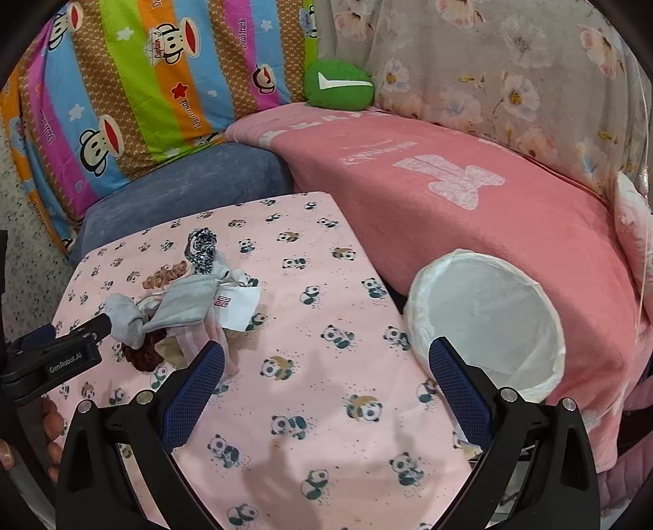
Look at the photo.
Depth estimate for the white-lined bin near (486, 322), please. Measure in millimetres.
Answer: 397
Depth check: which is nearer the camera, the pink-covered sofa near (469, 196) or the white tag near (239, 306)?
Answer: white tag
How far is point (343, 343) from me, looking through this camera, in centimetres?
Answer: 27.4
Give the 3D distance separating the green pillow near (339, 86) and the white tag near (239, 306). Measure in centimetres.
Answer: 116.3
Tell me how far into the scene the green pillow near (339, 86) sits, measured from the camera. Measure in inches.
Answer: 37.6
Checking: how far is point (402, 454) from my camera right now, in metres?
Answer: 0.184
